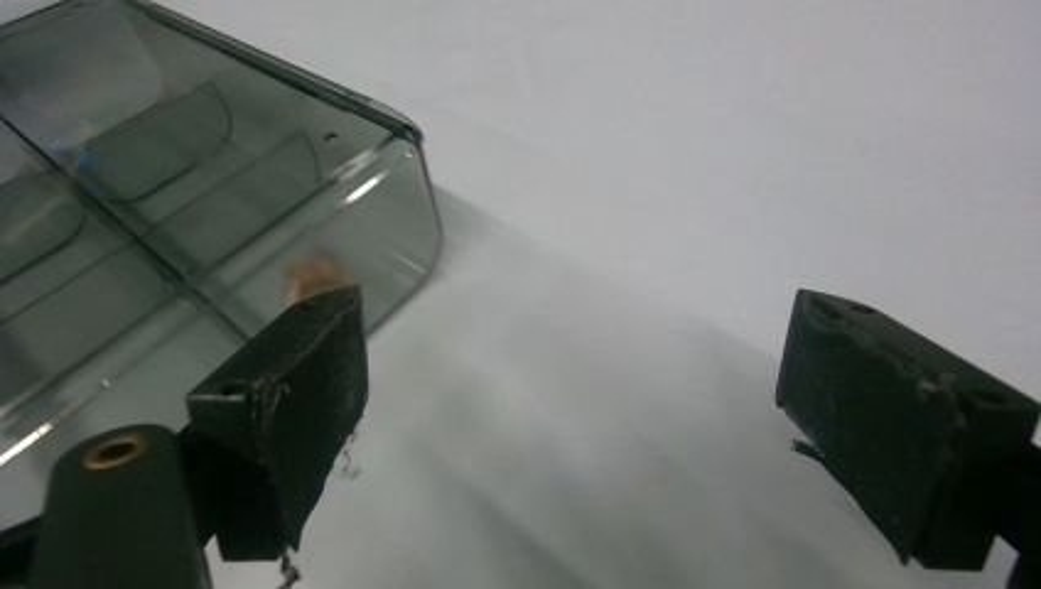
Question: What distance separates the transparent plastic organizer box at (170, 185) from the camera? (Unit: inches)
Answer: 8.0 inches or so.

